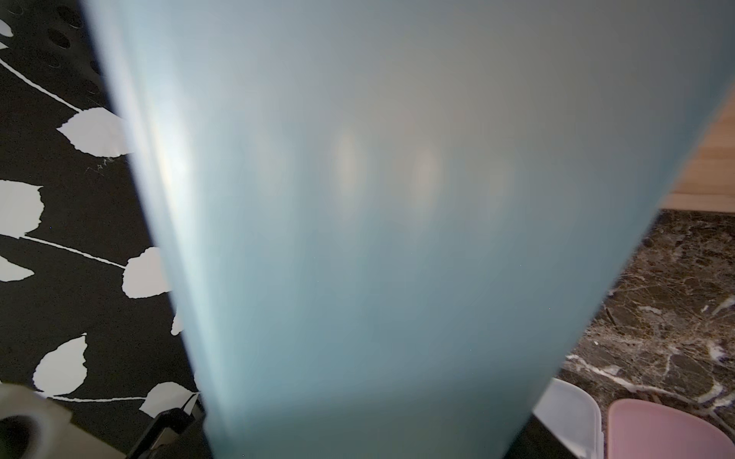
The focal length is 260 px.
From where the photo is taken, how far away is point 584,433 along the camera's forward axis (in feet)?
0.804

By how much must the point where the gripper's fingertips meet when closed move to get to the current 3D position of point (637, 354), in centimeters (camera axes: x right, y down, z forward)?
(26.9, 5.7, 15.7)

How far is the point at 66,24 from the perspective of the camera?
0.323 metres

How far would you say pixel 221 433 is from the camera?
0.213 feet

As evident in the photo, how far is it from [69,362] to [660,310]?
2.779ft

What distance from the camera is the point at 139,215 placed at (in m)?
0.498

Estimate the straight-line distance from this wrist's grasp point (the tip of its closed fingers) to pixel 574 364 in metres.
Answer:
0.297

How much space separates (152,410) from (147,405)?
18 mm

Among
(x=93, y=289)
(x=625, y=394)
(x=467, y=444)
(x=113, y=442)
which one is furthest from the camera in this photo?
(x=113, y=442)

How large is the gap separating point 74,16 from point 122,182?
0.777ft

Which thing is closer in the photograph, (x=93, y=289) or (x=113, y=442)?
(x=93, y=289)

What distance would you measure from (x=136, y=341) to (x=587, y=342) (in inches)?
29.33

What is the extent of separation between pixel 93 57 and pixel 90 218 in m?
0.245

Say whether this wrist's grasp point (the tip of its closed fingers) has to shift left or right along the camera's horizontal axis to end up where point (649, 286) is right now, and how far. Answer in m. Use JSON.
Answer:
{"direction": "right", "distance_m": 0.293}

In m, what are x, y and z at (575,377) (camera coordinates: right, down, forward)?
(0.223, 0.138, 0.270)

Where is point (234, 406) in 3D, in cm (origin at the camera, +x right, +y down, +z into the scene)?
(-3.6, 4.3, 7.0)

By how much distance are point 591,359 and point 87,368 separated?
2.550 ft

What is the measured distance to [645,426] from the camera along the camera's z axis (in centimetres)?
23.0

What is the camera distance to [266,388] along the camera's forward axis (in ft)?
0.240

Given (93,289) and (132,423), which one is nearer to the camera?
(93,289)

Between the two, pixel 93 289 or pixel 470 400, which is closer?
pixel 470 400

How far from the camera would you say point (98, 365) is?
481 millimetres

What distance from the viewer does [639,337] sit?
0.837 ft

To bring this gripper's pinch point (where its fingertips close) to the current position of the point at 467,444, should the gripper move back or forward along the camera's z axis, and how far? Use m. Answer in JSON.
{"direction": "back", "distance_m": 0.030}

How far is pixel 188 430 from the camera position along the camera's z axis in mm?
65

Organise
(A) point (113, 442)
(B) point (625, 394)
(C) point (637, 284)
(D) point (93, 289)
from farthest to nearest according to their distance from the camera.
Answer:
(A) point (113, 442) > (D) point (93, 289) > (C) point (637, 284) > (B) point (625, 394)

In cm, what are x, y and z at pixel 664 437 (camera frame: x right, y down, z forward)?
(26.3, 16.4, 22.4)
